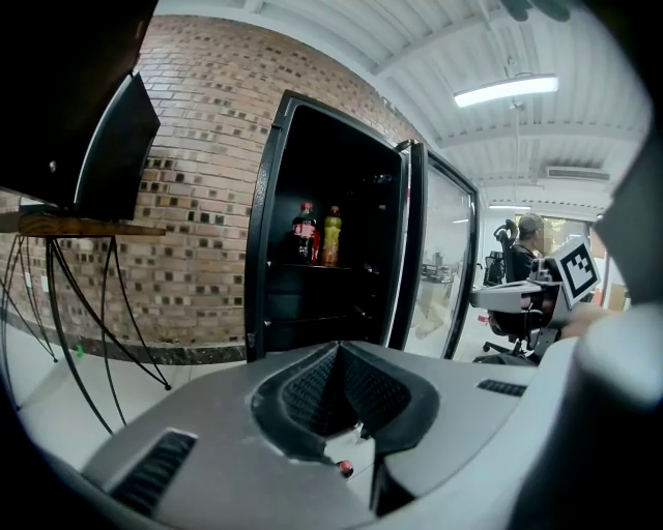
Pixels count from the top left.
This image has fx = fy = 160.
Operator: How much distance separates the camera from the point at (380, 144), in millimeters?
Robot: 350
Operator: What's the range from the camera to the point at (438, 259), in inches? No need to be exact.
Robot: 17
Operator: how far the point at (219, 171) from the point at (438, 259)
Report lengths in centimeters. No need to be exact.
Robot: 104
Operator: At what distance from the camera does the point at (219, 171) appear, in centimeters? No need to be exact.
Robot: 63
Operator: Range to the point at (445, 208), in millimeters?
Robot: 432
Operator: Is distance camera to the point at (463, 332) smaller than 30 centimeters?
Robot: no
